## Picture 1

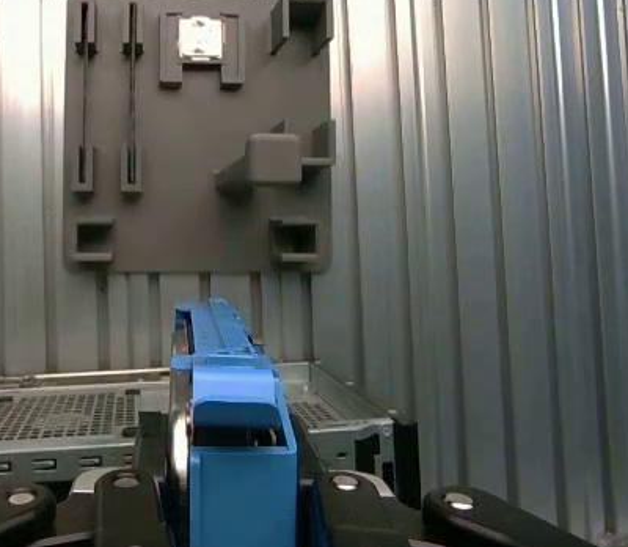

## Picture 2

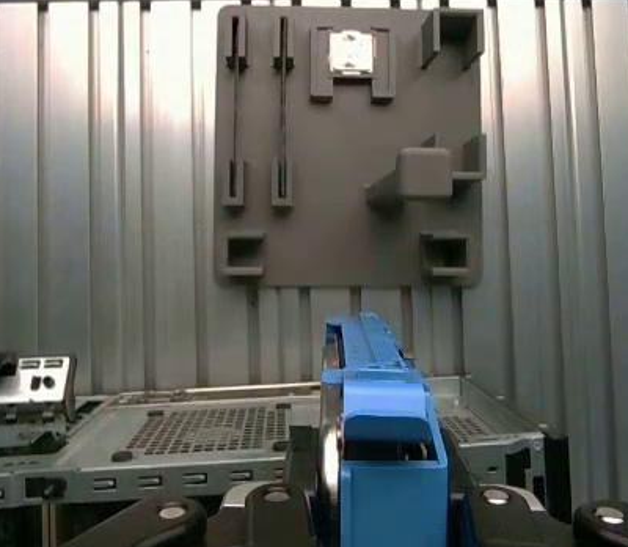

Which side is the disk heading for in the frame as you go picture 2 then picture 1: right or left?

left

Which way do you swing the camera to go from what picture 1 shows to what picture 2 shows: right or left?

left

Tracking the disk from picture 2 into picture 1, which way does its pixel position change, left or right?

left

